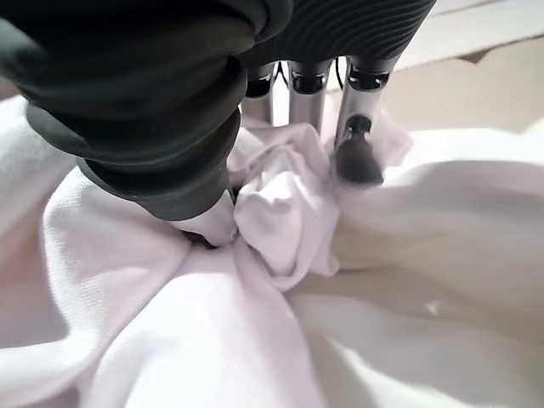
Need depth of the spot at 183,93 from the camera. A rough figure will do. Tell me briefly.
Its depth is about 5 cm.
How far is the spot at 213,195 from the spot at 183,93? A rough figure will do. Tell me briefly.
Roughly 3 cm.
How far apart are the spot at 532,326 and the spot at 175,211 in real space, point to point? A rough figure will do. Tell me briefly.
About 13 cm apart.
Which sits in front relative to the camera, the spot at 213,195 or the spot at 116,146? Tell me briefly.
That would be the spot at 116,146.
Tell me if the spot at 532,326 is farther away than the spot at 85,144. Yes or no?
Yes.
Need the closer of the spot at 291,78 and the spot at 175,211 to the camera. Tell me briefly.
Closer: the spot at 175,211
